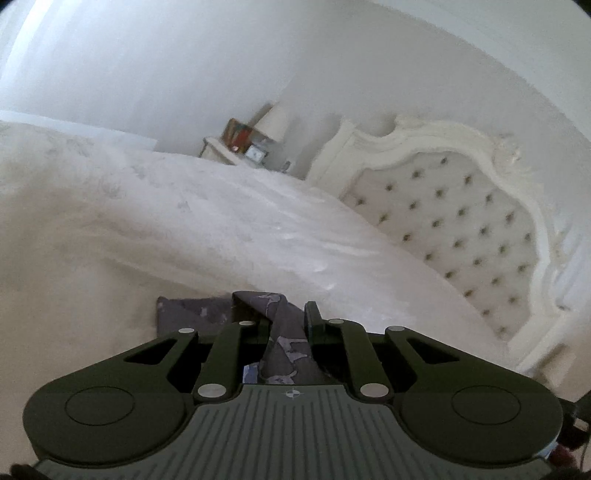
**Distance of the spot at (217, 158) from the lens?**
That's 138.3 centimetres.

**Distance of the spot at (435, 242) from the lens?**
That's 128.2 centimetres.

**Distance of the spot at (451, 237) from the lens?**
That's 124.1 centimetres.

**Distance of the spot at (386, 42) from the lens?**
That's 125.9 centimetres.

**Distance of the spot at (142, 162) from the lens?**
That's 51.3 centimetres.

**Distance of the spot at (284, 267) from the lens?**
That's 56.7 centimetres.

